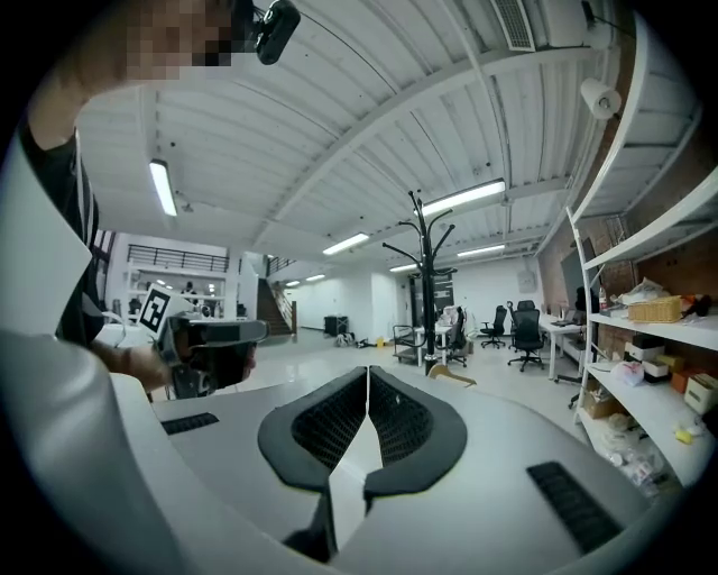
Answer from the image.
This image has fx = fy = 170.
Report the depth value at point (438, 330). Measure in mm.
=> 3030 mm
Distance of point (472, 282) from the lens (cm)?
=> 511.2 cm
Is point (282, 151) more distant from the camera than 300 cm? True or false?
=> False
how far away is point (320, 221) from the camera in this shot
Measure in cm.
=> 311.6 cm
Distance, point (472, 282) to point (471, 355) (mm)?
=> 2633 mm
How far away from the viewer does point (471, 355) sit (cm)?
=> 347.5 cm
